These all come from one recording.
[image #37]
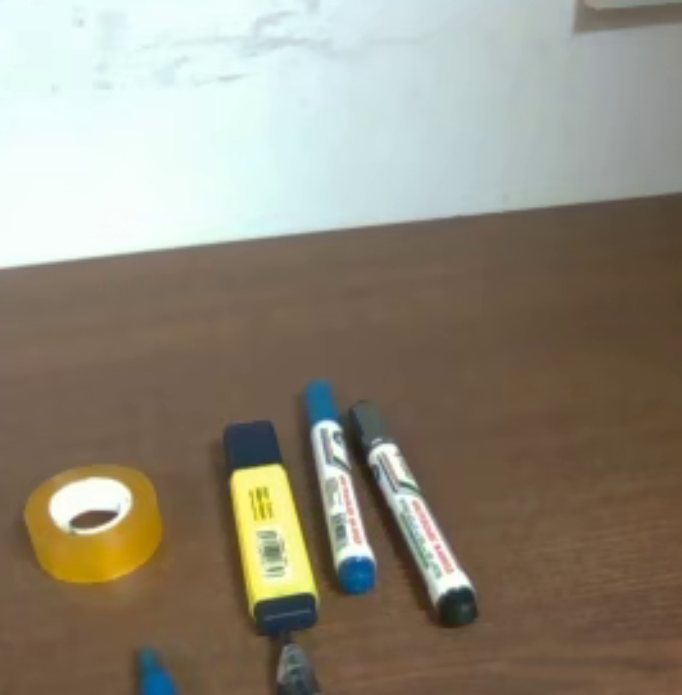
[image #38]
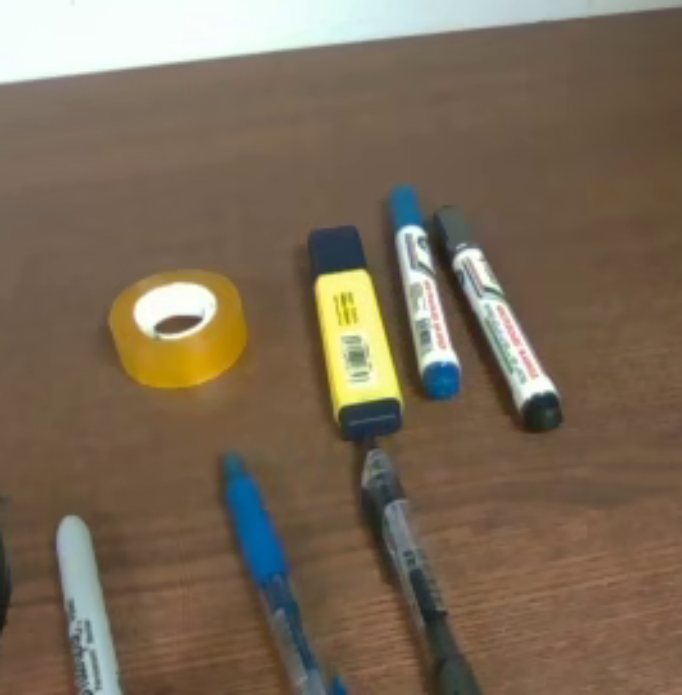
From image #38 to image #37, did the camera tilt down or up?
up
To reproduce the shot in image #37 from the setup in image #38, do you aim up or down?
up
